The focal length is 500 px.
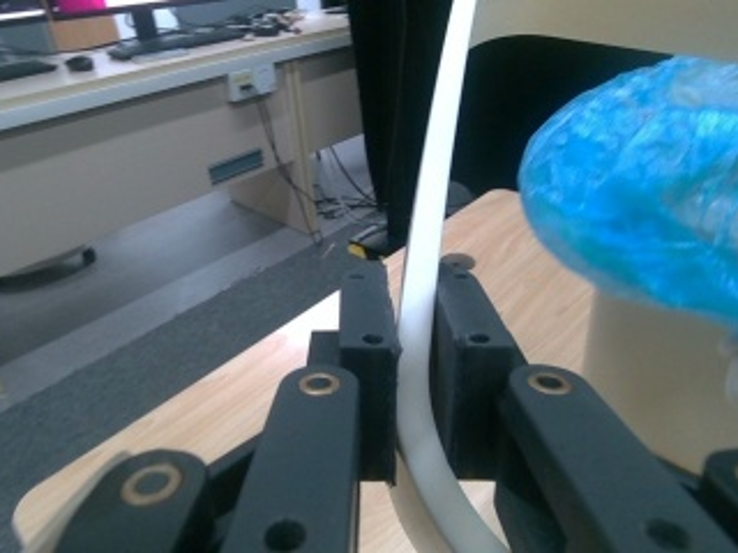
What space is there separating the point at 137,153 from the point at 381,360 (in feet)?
4.945

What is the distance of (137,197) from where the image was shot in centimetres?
143.5

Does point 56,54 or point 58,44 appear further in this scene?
point 58,44

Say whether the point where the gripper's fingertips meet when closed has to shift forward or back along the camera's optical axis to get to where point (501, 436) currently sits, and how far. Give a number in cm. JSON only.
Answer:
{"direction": "back", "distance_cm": 3.7}

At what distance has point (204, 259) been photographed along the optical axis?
6.106 feet

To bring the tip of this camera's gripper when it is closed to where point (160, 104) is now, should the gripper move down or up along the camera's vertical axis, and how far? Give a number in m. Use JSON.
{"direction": "up", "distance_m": 0.488}

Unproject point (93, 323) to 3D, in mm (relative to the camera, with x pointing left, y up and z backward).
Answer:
(879, -151, -1565)

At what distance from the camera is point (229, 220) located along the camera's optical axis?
2123mm

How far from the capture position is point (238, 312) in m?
1.583

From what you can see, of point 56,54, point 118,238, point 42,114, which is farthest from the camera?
point 118,238

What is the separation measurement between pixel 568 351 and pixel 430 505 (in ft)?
1.648

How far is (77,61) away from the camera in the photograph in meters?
1.368

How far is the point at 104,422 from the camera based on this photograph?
1226 millimetres

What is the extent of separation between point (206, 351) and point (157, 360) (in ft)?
0.446

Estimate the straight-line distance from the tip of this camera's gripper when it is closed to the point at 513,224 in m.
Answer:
0.697

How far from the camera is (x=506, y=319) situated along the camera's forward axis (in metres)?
0.584

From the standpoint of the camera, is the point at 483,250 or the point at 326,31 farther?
the point at 326,31

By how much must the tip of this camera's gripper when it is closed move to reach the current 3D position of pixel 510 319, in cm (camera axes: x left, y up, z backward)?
(-15.7, -4.2, -47.0)

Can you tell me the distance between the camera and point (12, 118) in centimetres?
112.2

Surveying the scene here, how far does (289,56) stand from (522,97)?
746mm

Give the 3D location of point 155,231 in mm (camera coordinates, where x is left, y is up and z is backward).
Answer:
(889, 187, -2057)

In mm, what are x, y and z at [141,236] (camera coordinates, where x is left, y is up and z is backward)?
(933, 166, -2025)

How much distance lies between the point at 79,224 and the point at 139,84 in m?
0.416

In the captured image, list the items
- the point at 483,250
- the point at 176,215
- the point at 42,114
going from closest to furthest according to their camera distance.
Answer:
the point at 483,250, the point at 42,114, the point at 176,215

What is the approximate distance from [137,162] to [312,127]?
2.119 feet

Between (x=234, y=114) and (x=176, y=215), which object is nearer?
(x=234, y=114)

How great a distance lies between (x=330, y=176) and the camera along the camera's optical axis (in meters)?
2.172
